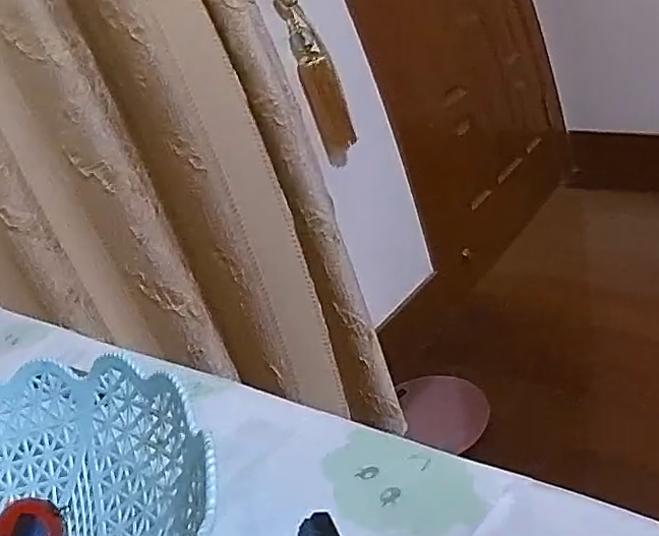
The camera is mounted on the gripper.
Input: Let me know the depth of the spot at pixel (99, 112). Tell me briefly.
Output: About 75.3 centimetres from the camera.
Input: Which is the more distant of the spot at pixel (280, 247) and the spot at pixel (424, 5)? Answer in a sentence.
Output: The more distant is the spot at pixel (424, 5).
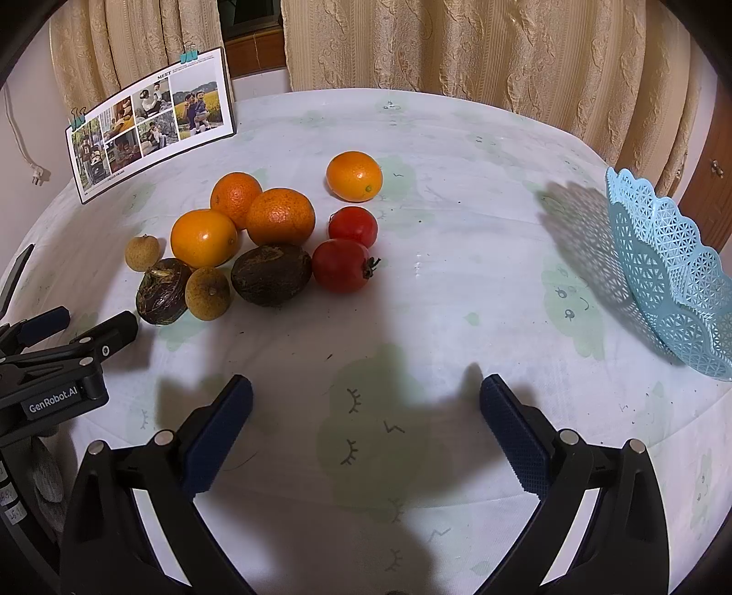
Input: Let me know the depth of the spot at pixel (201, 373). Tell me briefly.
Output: About 11.7 centimetres from the camera.
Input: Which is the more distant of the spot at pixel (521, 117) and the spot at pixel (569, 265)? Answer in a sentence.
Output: The more distant is the spot at pixel (521, 117).
